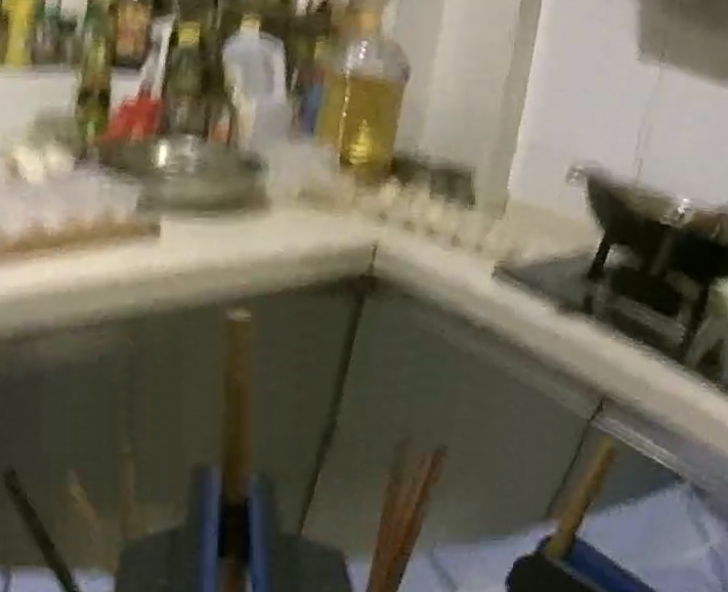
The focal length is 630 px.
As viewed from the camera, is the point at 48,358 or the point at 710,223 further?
the point at 710,223

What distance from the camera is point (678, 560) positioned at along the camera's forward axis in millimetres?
534

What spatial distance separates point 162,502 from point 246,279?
30.7cm

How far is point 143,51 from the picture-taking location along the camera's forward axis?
3.518 ft

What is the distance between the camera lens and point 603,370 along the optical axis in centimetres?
71.3

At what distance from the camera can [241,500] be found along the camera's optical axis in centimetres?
11.2

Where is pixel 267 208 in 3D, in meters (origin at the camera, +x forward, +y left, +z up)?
(0.937, 0.142, 0.132)

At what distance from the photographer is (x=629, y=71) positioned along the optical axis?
1134mm

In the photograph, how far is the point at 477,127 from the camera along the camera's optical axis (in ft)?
4.138

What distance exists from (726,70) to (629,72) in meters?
0.207

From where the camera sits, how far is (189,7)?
1025 mm

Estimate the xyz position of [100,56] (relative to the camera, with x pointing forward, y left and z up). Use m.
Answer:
(0.996, 0.445, 0.435)

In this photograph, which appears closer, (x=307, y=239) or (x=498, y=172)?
(x=307, y=239)

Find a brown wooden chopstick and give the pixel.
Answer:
(236,417)

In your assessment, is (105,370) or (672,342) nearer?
(105,370)

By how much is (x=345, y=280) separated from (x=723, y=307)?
702mm

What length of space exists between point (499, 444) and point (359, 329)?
27.0 centimetres

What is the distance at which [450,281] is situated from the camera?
2.748ft
